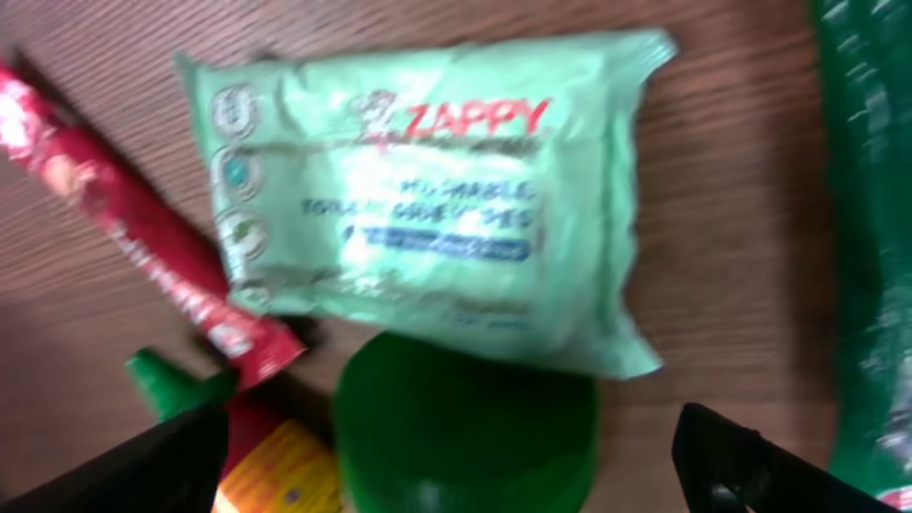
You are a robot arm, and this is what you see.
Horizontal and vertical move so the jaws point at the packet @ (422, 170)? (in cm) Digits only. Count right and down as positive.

[-1, -4]

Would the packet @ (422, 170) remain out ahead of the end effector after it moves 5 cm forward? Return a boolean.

false

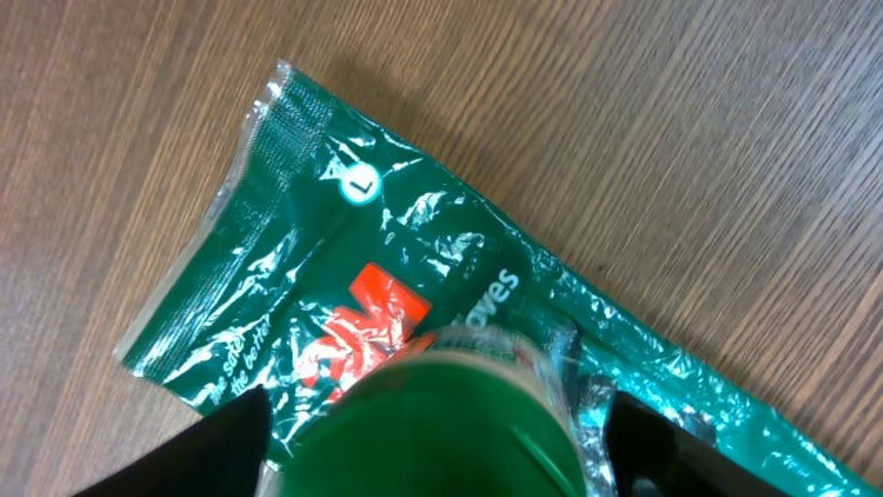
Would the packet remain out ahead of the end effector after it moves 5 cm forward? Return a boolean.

true

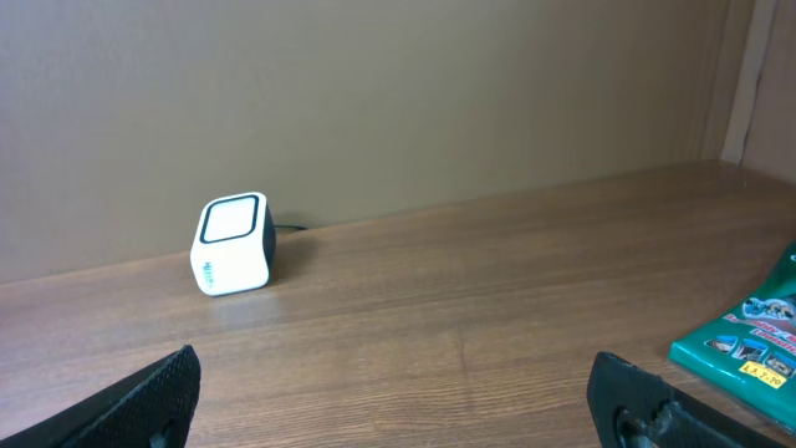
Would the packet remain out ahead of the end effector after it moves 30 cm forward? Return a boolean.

false

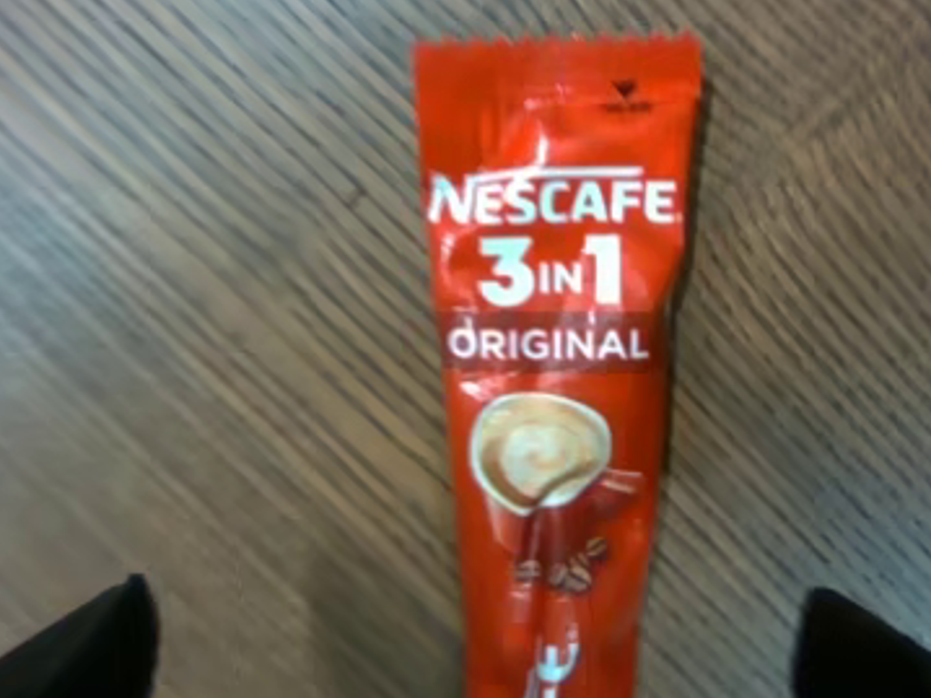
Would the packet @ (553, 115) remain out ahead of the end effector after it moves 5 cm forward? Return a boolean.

false

